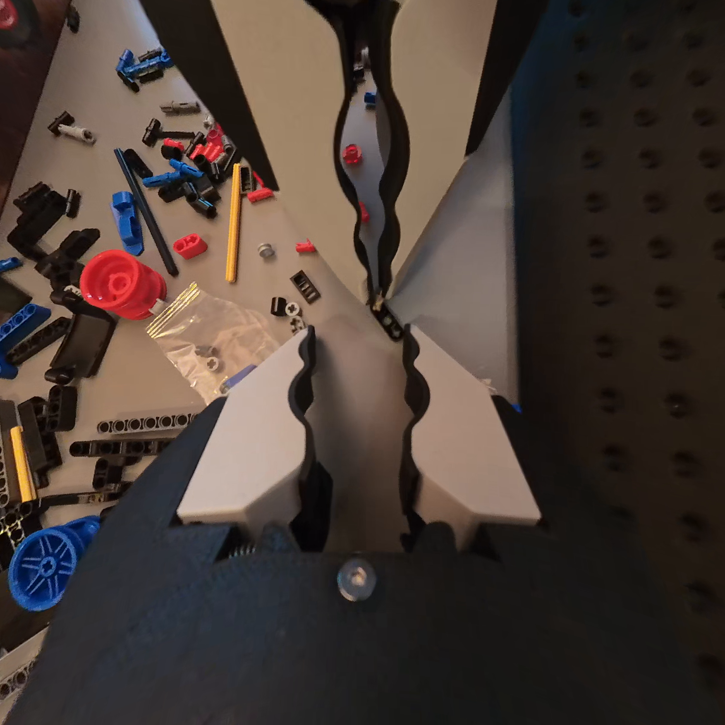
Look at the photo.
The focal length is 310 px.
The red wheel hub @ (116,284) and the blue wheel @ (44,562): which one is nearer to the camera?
the blue wheel
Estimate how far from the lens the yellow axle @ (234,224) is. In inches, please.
6.6 in
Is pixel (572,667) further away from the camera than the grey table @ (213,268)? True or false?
false
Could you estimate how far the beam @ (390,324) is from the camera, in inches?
6.0 in
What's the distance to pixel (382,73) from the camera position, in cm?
7.9 cm
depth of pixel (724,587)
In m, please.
0.107 m
